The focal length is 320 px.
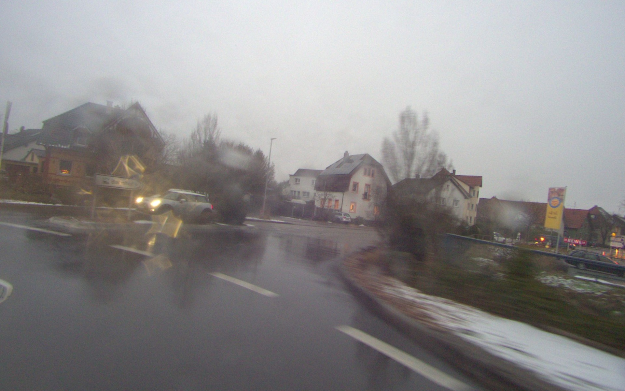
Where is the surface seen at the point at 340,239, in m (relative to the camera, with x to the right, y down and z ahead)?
(4.00, 5.11, 48.96)

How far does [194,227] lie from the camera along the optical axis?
13259mm

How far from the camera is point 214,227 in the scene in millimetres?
14401

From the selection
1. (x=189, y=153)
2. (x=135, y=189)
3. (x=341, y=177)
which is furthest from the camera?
(x=341, y=177)

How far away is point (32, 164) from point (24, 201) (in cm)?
3689

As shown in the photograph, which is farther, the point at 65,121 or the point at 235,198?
the point at 65,121

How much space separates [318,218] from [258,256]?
17.8m

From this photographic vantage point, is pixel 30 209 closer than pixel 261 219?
Yes

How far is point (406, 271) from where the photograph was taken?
7.47 metres

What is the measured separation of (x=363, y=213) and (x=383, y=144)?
36.8 m

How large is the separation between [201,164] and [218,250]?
933cm

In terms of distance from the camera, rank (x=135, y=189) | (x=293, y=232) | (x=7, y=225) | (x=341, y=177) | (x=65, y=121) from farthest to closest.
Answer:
(x=341, y=177), (x=65, y=121), (x=293, y=232), (x=135, y=189), (x=7, y=225)

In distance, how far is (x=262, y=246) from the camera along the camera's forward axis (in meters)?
27.0

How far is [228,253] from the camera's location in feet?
52.1

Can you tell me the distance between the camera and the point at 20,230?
318 inches

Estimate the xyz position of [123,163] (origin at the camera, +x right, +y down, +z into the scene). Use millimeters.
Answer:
(-12353, -2529, 20835)

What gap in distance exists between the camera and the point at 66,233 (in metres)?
8.07

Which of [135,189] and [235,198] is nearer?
[135,189]

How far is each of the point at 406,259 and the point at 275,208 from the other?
3503 centimetres

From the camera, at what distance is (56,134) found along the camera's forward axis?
1254 inches

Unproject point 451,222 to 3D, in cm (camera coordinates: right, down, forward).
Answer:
(679, 85, 1588)

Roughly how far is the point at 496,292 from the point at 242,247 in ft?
41.6

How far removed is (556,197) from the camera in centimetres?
3232
